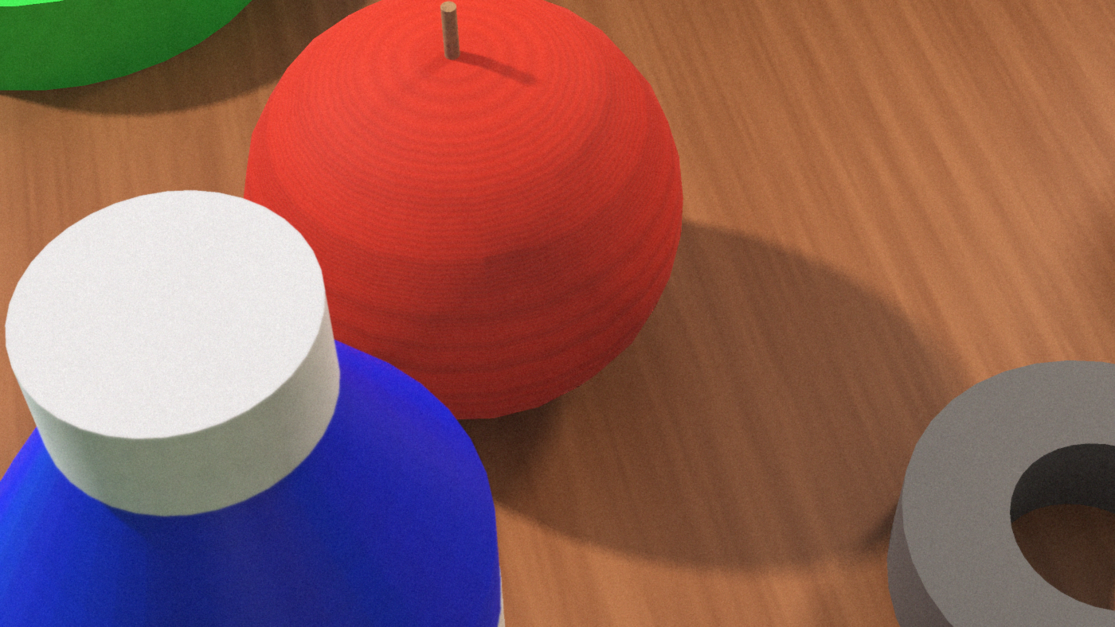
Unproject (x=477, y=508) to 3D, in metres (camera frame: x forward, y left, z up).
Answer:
(0.200, 0.009, -0.022)

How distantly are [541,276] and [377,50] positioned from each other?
0.046 metres

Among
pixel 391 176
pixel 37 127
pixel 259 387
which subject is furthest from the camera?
pixel 37 127

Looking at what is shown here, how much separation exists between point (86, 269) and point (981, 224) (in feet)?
0.744

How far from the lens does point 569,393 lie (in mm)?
332

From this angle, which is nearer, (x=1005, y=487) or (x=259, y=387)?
(x=259, y=387)

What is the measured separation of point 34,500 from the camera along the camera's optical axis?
18.3 cm

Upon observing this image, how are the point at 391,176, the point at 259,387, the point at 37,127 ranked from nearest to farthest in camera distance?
the point at 259,387 < the point at 391,176 < the point at 37,127

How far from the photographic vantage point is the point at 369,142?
11.06 inches

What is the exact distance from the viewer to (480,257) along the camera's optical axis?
0.278 m

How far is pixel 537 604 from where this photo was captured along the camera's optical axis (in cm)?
30.5

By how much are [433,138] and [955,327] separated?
118mm

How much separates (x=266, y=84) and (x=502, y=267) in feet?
0.411

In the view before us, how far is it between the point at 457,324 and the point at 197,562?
0.113 m

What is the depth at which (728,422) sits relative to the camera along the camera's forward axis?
0.328 metres

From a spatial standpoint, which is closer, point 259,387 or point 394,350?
point 259,387

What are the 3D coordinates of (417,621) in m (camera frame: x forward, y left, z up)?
(0.188, 0.015, -0.033)

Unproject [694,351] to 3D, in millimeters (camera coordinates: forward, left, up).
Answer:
(338, -26, -7)

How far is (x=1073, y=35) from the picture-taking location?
39.0 centimetres

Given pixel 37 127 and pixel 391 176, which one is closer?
pixel 391 176

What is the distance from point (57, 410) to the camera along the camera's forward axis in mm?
161

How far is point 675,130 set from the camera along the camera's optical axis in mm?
374

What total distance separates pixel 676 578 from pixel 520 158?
80mm
